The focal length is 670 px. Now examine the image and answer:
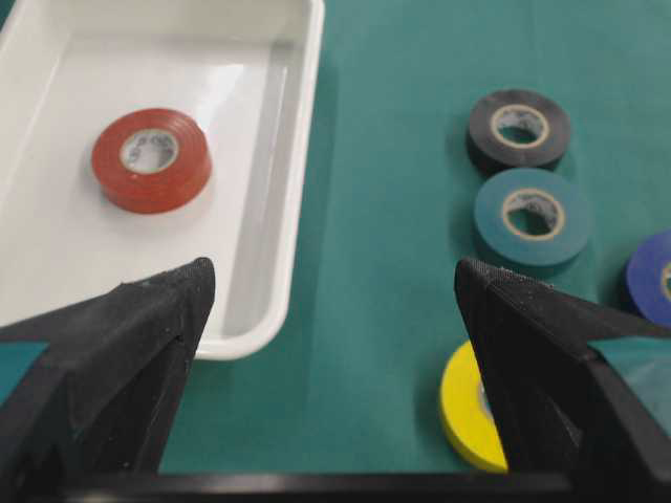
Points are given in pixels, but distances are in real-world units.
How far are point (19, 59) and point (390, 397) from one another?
1.143 ft

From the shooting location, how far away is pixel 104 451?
0.124 meters

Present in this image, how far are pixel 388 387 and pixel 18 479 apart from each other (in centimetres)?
30.0

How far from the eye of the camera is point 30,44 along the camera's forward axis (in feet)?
1.581

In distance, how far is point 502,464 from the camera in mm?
333

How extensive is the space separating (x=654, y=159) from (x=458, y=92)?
14.1cm

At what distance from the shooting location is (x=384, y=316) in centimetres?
39.3

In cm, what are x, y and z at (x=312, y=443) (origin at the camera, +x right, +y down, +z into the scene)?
(-0.7, 10.6, 35.6)

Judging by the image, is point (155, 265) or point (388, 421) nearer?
point (388, 421)

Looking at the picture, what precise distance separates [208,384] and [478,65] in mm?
306

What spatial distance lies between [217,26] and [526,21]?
0.792 ft

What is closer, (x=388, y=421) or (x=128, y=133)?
(x=388, y=421)

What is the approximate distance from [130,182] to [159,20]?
0.538 feet

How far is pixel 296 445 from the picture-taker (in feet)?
1.165

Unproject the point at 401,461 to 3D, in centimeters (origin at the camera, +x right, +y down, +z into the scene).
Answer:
(3.9, 11.4, 35.0)

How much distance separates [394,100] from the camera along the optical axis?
48.3cm

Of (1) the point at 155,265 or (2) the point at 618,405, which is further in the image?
(1) the point at 155,265

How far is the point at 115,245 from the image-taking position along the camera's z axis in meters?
0.421

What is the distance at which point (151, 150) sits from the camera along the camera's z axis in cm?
44.5

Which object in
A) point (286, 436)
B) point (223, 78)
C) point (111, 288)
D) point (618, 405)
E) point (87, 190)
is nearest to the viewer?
point (618, 405)

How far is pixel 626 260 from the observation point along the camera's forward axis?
0.411m

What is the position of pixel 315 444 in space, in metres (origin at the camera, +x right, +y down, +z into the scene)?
(-0.006, 0.106, 0.355)

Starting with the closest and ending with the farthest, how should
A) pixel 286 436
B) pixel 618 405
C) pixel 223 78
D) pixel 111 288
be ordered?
1. pixel 618 405
2. pixel 286 436
3. pixel 111 288
4. pixel 223 78
